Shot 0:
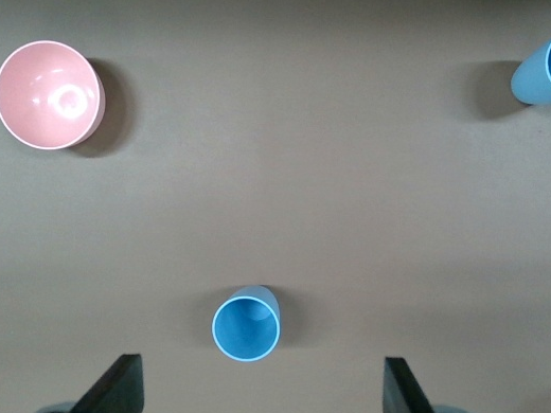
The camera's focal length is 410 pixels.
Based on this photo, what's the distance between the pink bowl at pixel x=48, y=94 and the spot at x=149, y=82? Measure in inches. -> 5.4 inches.
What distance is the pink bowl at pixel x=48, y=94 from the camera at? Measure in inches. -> 22.3 inches.
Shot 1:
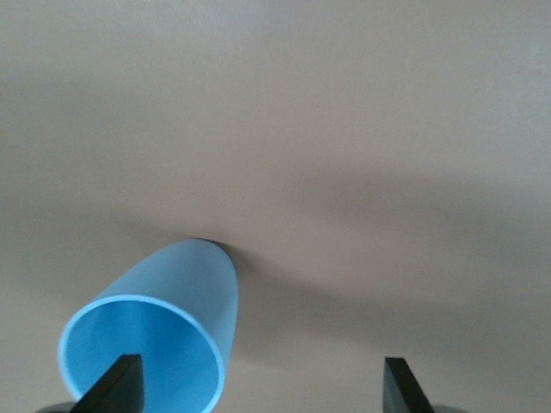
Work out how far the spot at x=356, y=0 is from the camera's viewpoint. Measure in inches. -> 9.2 inches.
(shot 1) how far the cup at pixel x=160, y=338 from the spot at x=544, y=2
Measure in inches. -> 11.9 inches.
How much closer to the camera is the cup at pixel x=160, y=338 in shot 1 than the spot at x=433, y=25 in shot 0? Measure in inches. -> 10.9 inches.
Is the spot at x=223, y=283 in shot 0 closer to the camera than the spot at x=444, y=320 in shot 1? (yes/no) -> No.
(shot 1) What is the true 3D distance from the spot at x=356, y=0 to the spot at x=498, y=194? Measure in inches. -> 5.9 inches.
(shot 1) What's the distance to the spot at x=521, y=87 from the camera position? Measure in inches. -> 9.4 inches.
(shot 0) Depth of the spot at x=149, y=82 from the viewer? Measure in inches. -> 22.5 inches.
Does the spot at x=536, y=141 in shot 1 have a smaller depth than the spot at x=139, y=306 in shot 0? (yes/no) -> Yes.
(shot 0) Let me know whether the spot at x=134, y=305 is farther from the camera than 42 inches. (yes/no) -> No.
